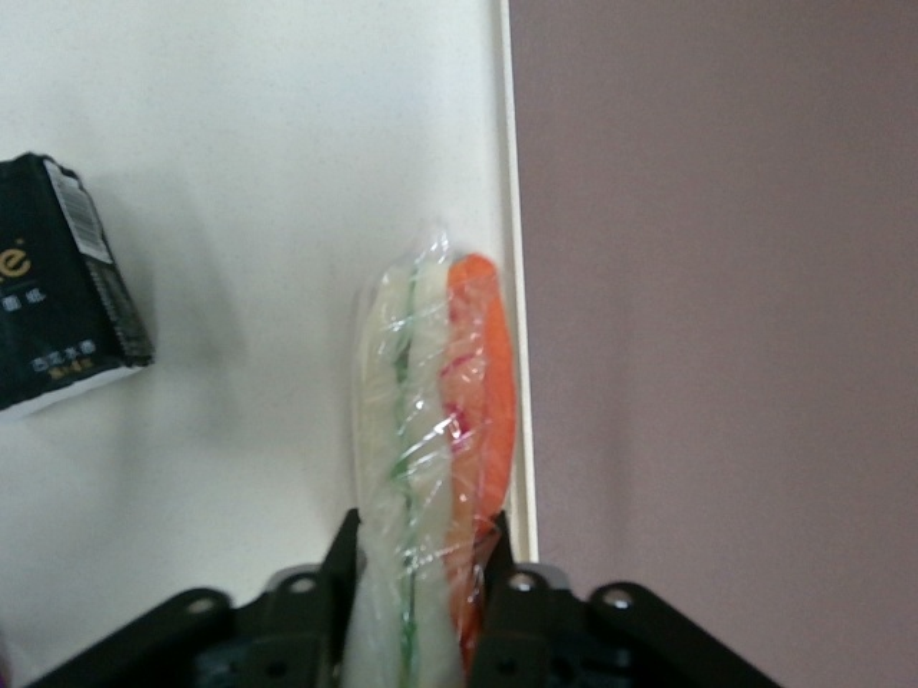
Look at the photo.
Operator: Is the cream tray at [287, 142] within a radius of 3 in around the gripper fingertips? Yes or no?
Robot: No
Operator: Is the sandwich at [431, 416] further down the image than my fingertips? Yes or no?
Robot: No.
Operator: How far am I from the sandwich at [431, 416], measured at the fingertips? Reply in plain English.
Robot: Straight-line range from the fingertips to the sandwich at [431, 416]: 3.6 cm.
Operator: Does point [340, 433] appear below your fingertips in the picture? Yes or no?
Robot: No.
